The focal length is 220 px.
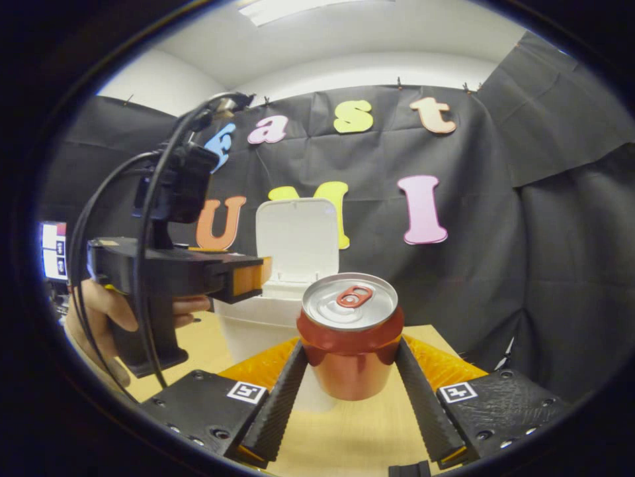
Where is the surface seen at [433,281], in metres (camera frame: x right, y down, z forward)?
(0.425, 0.181, 0.687)

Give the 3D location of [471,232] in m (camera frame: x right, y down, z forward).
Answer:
(0.572, -0.032, 0.641)

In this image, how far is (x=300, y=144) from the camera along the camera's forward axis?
944 mm

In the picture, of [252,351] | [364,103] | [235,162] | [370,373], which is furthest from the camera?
[235,162]

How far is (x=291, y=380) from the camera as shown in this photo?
3.40 inches

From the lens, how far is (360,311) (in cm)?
10.4

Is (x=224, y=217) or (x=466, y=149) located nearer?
(x=466, y=149)

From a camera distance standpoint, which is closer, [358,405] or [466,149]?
[358,405]

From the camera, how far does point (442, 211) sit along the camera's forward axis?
68.3cm

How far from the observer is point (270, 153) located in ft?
3.22

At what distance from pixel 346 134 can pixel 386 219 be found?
508 millimetres

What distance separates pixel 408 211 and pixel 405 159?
26.6 cm

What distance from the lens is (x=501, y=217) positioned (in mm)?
588

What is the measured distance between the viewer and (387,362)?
10.5 cm

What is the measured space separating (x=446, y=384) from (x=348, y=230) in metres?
0.77

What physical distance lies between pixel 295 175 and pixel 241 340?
0.81m

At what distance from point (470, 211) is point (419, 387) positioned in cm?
81.3

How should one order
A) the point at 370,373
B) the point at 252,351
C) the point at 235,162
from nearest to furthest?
the point at 370,373 < the point at 252,351 < the point at 235,162

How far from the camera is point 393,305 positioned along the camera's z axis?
4.05 inches

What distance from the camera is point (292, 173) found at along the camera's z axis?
925mm

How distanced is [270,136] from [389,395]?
1286 mm

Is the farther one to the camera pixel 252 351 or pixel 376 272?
pixel 376 272

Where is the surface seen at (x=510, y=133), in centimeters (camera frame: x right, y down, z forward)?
(75.5, -51.7, 47.7)
